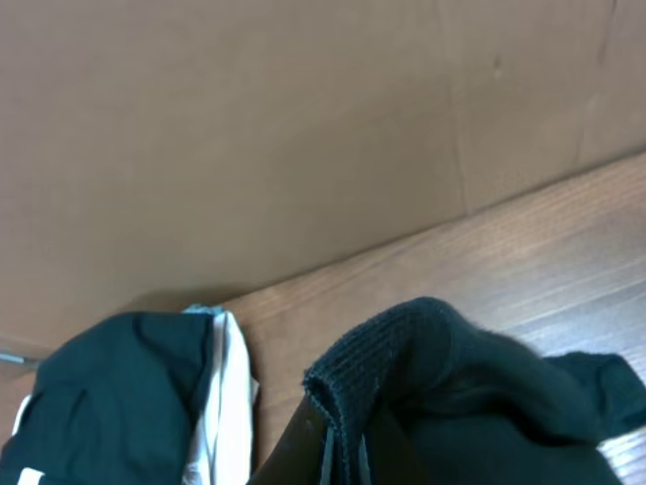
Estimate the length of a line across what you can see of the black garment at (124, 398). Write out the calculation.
Physical span ≈ 18.6 cm
Edge pixels: (31, 398), (205, 398)
Span in the image = 205 - 31 = 174 px
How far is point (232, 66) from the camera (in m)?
0.317
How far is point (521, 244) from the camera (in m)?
0.540
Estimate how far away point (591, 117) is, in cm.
46.8
